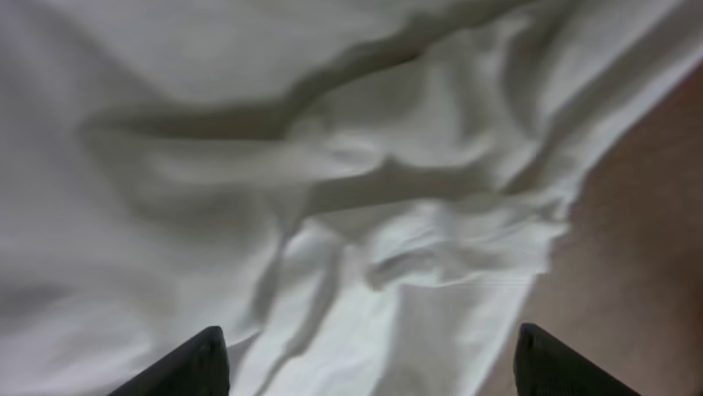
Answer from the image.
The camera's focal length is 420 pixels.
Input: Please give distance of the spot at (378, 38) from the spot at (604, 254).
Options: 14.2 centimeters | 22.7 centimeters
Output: 14.2 centimeters
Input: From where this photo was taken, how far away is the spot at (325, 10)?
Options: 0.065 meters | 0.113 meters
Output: 0.113 meters
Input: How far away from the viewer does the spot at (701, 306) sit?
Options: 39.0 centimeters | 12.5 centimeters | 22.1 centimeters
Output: 22.1 centimeters
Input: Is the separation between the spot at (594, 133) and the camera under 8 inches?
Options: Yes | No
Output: Yes
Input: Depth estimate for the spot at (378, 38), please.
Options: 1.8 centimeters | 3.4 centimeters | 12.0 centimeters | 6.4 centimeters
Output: 12.0 centimeters
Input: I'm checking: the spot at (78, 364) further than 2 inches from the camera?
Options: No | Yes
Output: Yes
